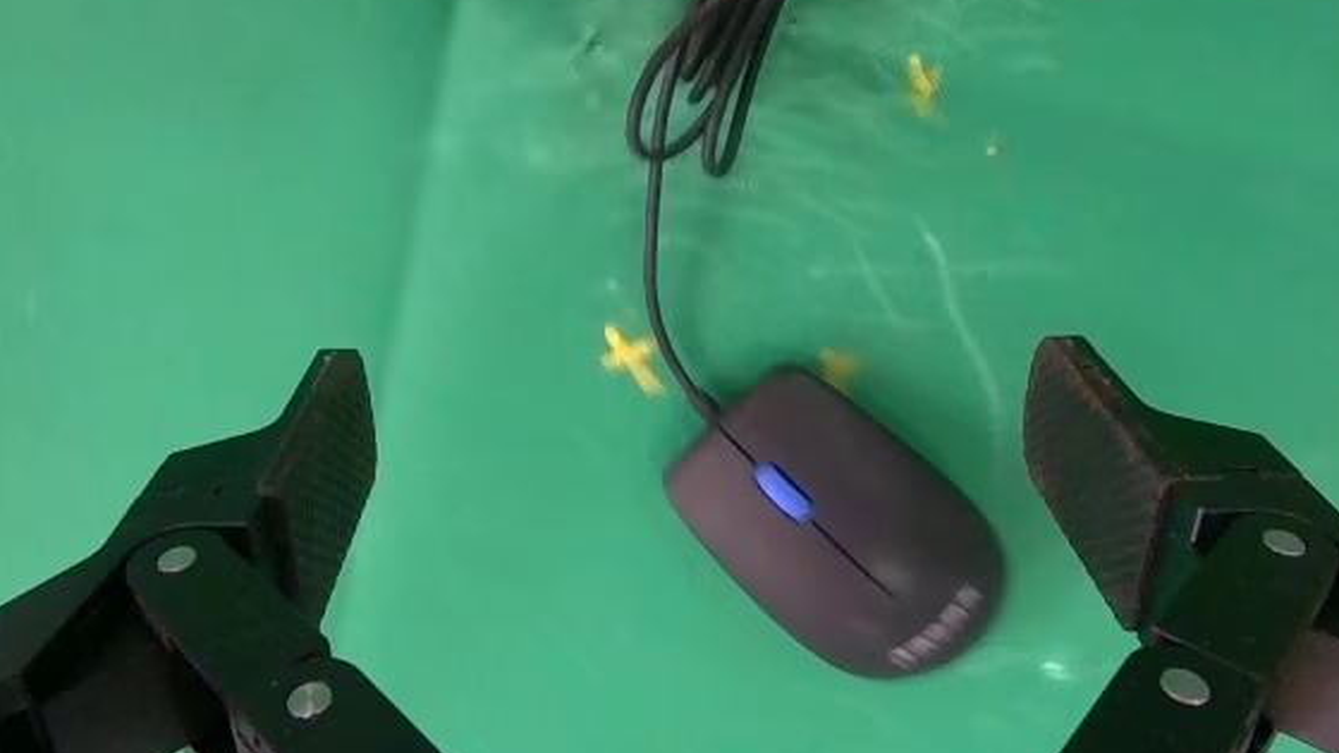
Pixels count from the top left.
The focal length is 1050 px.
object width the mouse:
6.1 centimeters.
